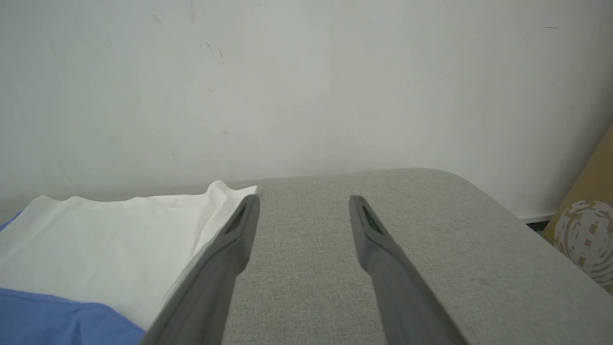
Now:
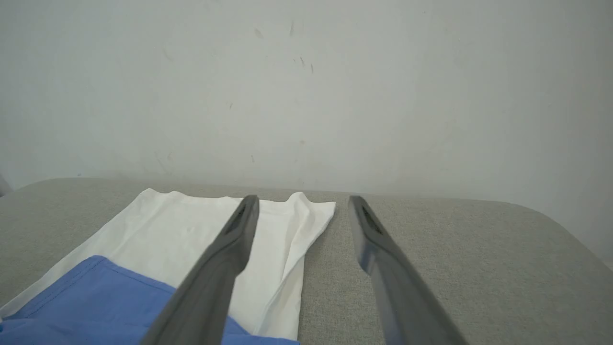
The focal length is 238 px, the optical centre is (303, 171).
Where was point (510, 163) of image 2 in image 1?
[421, 133]
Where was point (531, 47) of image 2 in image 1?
[422, 23]
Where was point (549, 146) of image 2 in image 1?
[451, 115]
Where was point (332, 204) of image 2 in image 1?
[253, 188]
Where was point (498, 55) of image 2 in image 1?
[395, 33]
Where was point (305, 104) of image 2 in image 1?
[221, 92]
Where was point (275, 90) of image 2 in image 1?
[186, 80]
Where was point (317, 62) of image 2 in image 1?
[226, 46]
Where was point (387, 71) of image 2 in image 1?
[298, 53]
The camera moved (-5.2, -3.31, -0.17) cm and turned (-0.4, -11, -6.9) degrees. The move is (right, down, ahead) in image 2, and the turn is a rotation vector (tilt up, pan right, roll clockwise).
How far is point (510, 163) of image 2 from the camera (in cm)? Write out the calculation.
In image 1: (421, 133)
Lens distortion: too large to triangulate
Estimated depth ≈ 47.0 cm
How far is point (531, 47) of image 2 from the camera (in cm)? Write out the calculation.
In image 1: (422, 23)
Lens distortion: too large to triangulate
Estimated depth ≈ 36.4 cm
